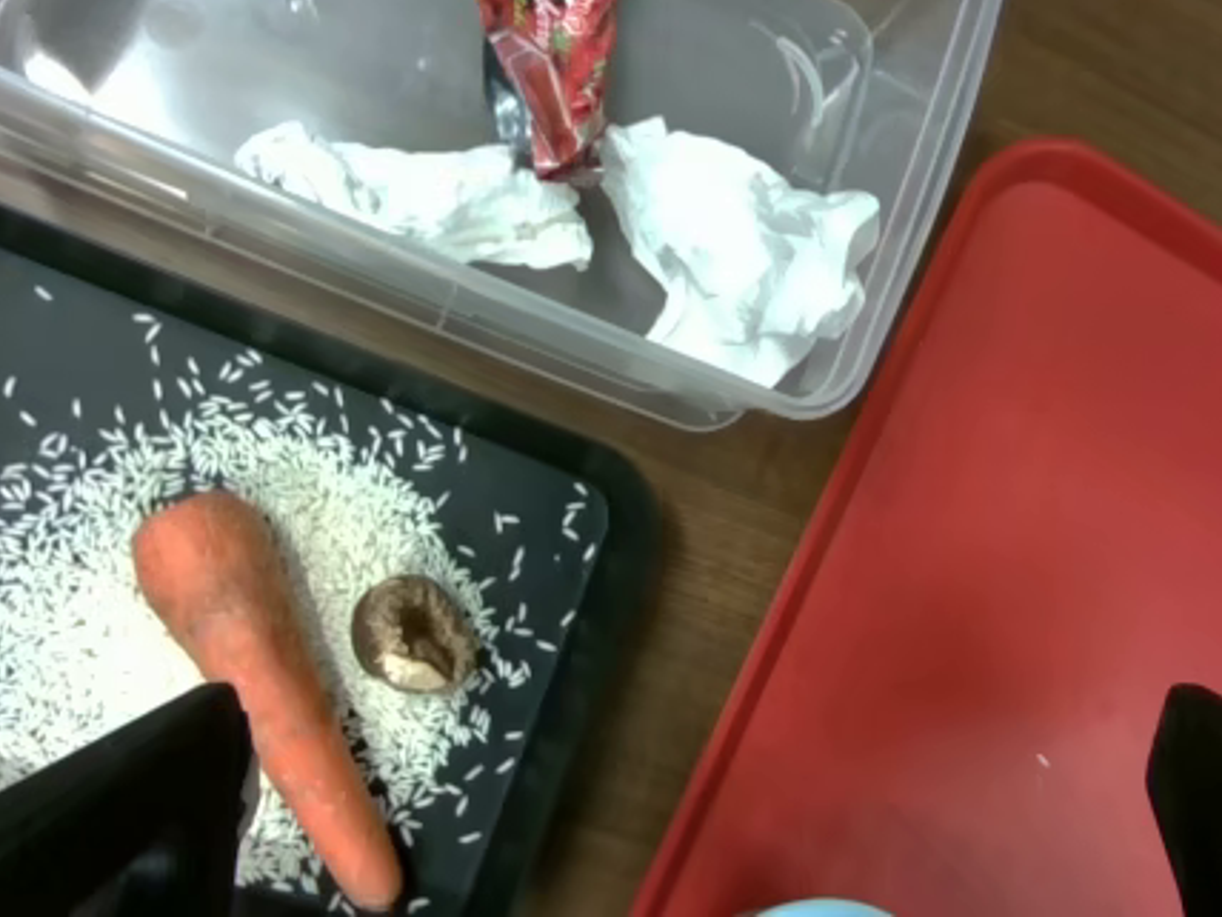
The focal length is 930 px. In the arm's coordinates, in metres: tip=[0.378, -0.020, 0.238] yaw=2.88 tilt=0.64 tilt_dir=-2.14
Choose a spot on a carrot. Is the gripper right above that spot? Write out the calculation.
Carrot: pixel (204, 549)
Spot straight below the gripper: (555, 596)
Offset right in the image: about -0.108 m
Offset up in the image: about 0.016 m
Image right, in the arm's axes = (cos(yaw), sin(yaw)) = (cos(2.88), sin(2.88)) = (-0.966, 0.259)
Image up, in the arm's axes = (-sin(yaw), cos(yaw)) = (-0.259, -0.966)
Move = offset right * image right + offset up * image up = -0.108 * (-0.966, 0.259) + 0.016 * (-0.259, -0.966) = (0.100, -0.043) m
New position = tip + move = (0.378, -0.020) + (0.100, -0.043) = (0.478, -0.063) m
Length of the move = sqrt(0.100^2 + (-0.043)^2) = 0.109 m
Lined up (within 0.02 m)? 0.109 >= 0.02, so no
